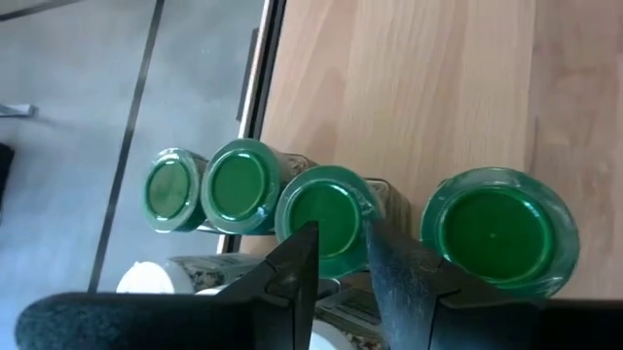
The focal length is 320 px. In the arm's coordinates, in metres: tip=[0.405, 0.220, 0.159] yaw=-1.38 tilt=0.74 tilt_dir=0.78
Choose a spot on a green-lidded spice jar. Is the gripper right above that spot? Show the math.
Green-lidded spice jar: pixel (251, 170)
Spot straight below the gripper: (351, 233)
Gap right in the image ≈ -0.045 m
Gap up in the image ≈ 0.028 m
Image right, in the arm's axes = (cos(yaw), sin(yaw)) = (cos(-1.38), sin(-1.38)) = (0.190, -0.982)
Image up, in the arm's axes = (-sin(yaw), cos(yaw)) = (0.982, 0.190)
Move = gap right * image right + gap up * image up = -0.045 * (0.190, -0.982) + 0.028 * (0.982, 0.190) = (0.019, 0.050) m
Goal = tip + move = (0.405, 0.220) + (0.019, 0.050) = (0.424, 0.270) m
Length of the move = sqrt(0.019^2 + 0.050^2) = 0.053 m
Lined up (within 0.02 m)? 0.053 >= 0.02, so no
